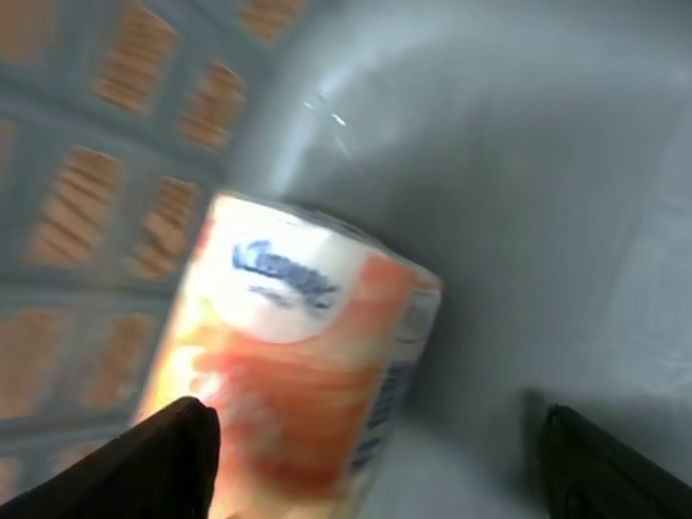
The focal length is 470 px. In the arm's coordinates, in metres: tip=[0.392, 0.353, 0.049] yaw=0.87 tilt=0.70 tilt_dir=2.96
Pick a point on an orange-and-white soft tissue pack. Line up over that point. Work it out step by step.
Orange-and-white soft tissue pack: pixel (294, 353)
Spot straight below the gripper: (407, 408)
Gap right in the image: about -0.014 m
Gap up in the image: about 0.015 m
Image right, in the arm's axes = (cos(yaw), sin(yaw)) = (cos(0.87), sin(0.87)) = (0.645, 0.764)
Image up, in the arm's axes = (-sin(yaw), cos(yaw)) = (-0.764, 0.645)
Move = gap right * image right + gap up * image up = -0.014 * (0.645, 0.764) + 0.015 * (-0.764, 0.645) = (-0.020, -0.001) m
Target = tip + move = (0.392, 0.353) + (-0.020, -0.001) = (0.372, 0.352) m
Distance to move = sqrt((-0.020)^2 + (-0.001)^2) = 0.02002 m
Already lined up (within 0.02 m)? 0.02002 >= 0.02, so no
